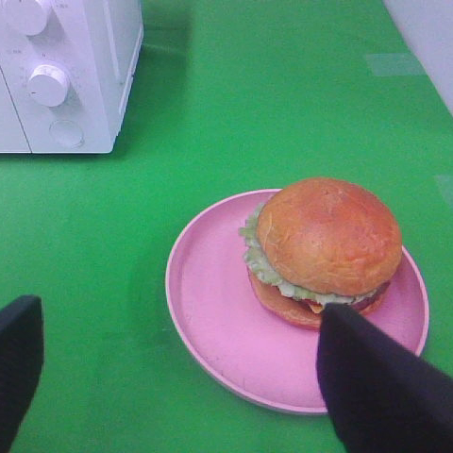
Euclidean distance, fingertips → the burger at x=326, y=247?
22.2 cm.

